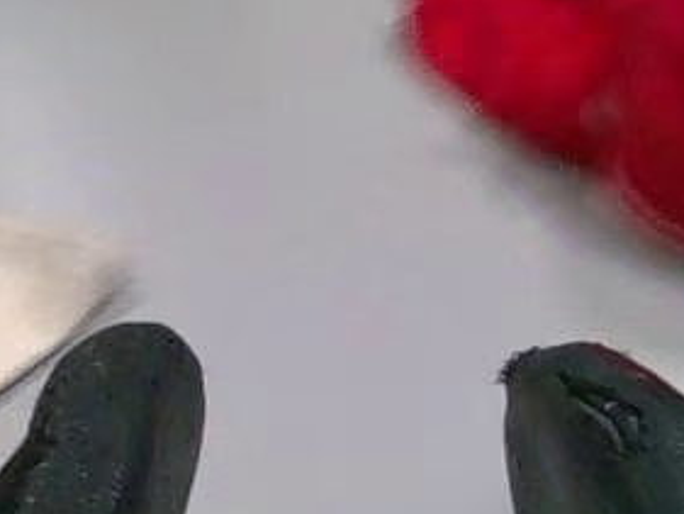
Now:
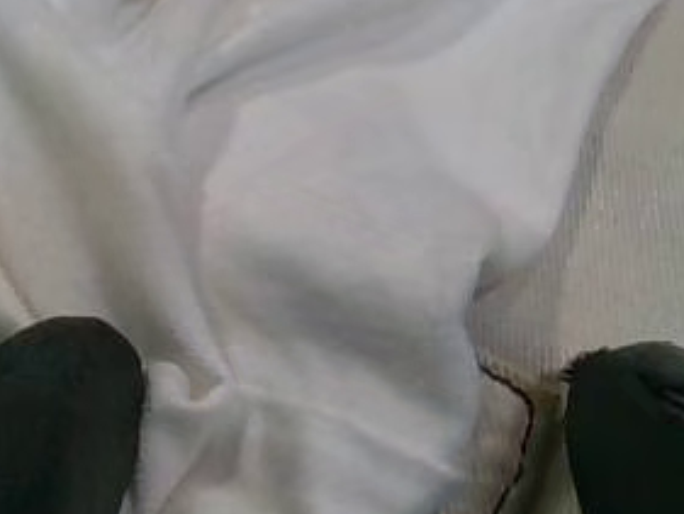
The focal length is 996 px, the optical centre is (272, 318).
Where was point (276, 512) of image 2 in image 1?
out of view
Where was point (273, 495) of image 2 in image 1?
out of view
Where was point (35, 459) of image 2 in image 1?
on the gripper
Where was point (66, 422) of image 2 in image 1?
on the gripper
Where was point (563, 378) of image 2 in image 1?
on the gripper
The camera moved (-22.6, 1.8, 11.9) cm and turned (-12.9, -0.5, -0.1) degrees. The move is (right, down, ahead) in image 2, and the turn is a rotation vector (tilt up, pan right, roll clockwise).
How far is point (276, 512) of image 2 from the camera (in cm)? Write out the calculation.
In image 1: out of view, so can't triangulate
Depth ≈ 9.4 cm
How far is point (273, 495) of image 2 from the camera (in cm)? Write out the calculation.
In image 1: out of view, so can't triangulate
Depth ≈ 9.5 cm
